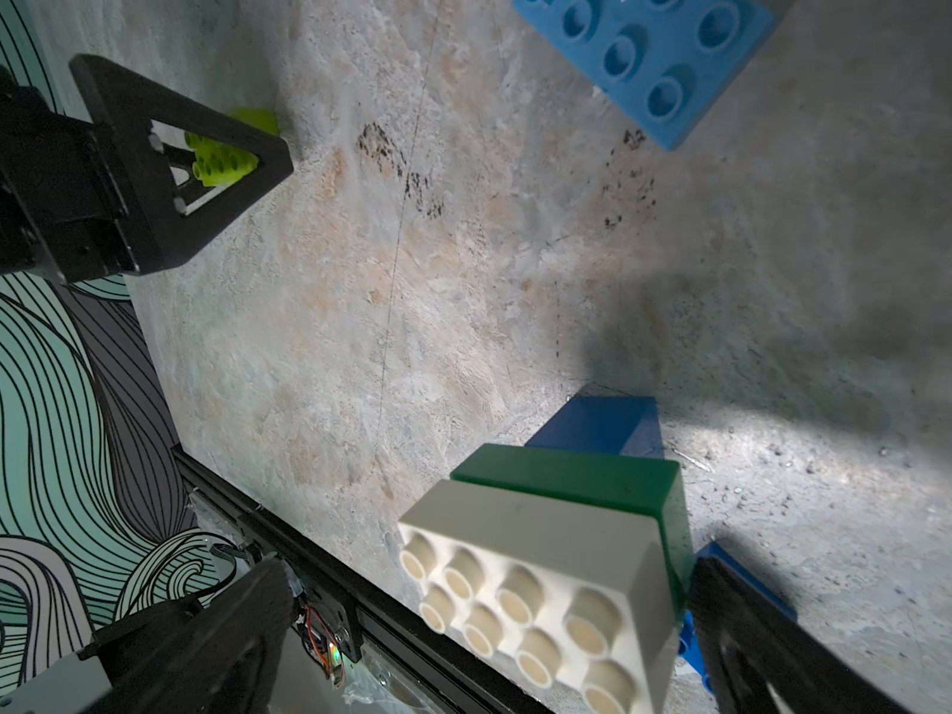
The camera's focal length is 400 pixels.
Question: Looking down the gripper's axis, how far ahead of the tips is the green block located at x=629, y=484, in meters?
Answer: 0.011 meters.

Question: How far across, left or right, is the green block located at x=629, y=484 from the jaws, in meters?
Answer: I'd say 0.035 meters right.

